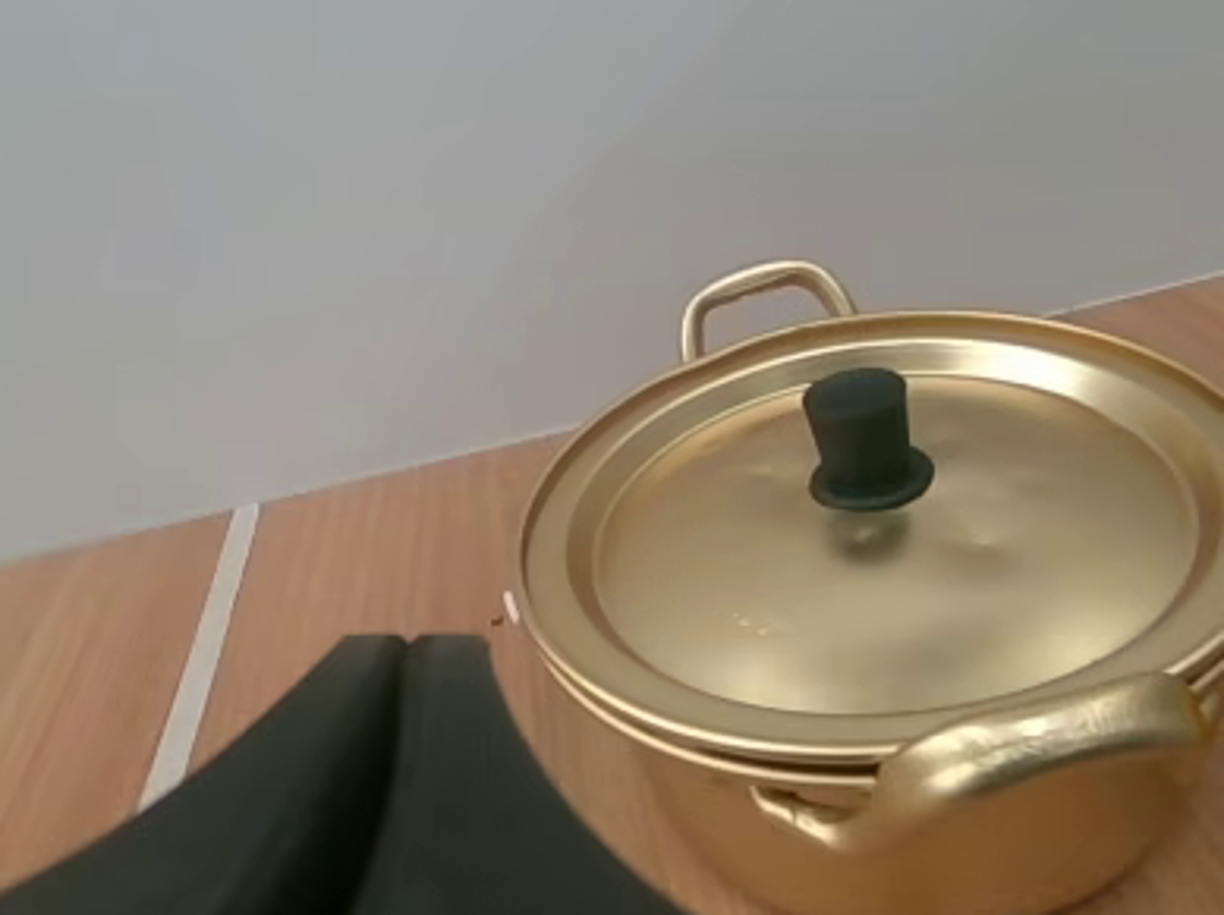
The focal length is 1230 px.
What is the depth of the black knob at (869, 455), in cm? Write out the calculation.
Real size ≈ 3.1 cm
Edges: (862, 368), (874, 509)
Apparent size = √((874 - 862)² + (509 - 368)²) = 142 px
Distance = focal length × real size / apparent size = 1230 × 3.1 / 142 = 26.9 cm
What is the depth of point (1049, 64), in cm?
43.9
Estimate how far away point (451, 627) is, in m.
0.398
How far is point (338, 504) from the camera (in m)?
0.490
